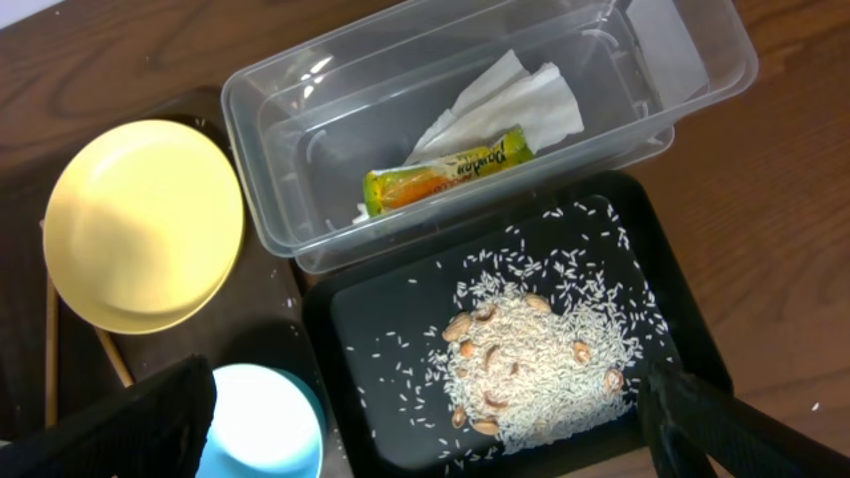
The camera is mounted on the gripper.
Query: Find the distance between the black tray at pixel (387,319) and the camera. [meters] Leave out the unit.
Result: 0.352
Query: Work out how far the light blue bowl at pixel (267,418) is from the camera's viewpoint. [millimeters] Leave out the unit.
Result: 348
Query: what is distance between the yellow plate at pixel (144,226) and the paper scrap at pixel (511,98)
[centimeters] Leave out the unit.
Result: 33.8
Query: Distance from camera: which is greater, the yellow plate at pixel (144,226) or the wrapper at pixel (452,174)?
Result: yellow plate
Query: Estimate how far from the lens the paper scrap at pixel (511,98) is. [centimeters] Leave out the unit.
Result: 33.3
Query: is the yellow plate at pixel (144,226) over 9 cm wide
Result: Yes
